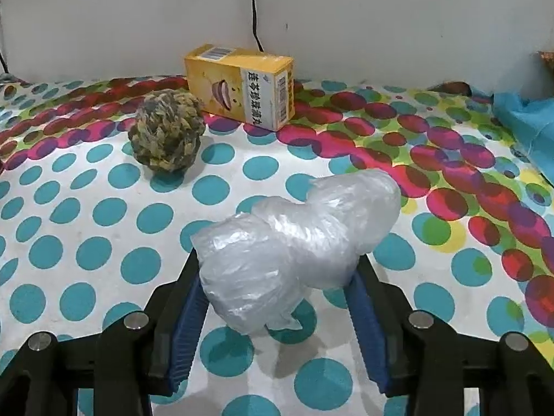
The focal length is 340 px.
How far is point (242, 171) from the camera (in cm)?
22.5
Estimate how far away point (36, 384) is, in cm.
4.7
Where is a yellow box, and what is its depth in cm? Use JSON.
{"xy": [249, 87], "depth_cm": 24.3}
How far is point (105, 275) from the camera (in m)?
0.164
